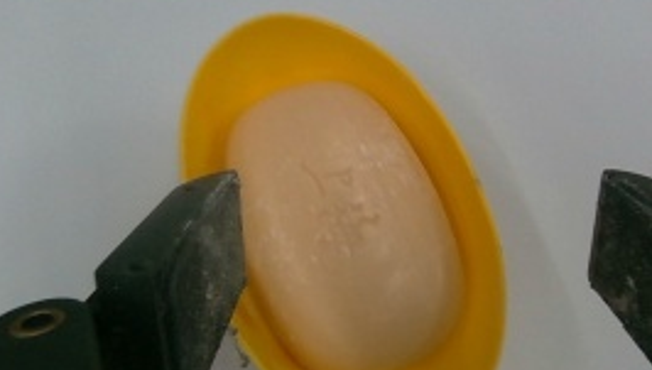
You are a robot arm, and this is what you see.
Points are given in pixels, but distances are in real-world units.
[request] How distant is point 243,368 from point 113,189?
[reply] 83 mm
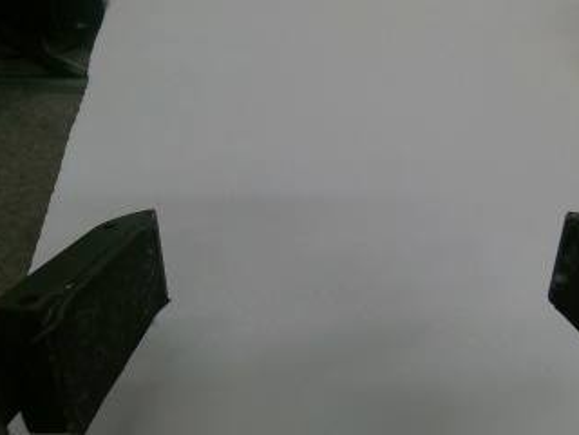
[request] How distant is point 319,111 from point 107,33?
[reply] 134 mm
